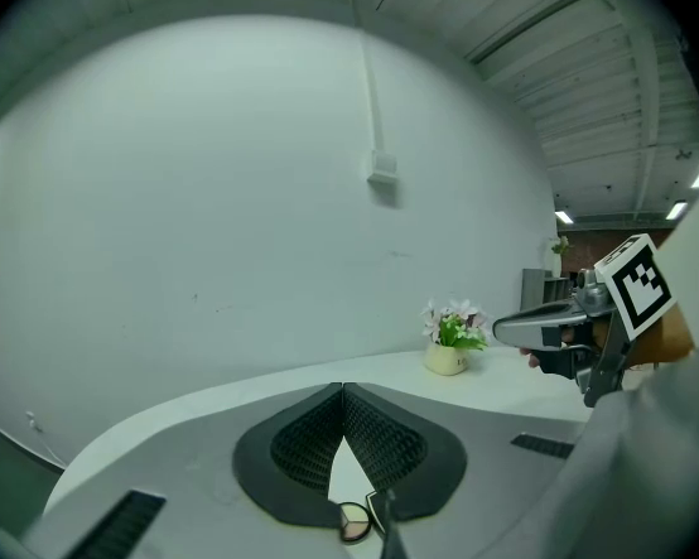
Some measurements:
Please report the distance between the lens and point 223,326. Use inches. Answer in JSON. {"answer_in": 16}
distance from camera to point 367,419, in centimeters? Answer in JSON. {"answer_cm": 8}
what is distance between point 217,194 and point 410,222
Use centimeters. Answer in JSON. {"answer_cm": 57}
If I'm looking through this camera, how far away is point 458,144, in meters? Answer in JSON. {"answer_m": 0.70}
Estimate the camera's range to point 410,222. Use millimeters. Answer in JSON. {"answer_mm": 606}
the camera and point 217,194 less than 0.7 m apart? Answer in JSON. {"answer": true}
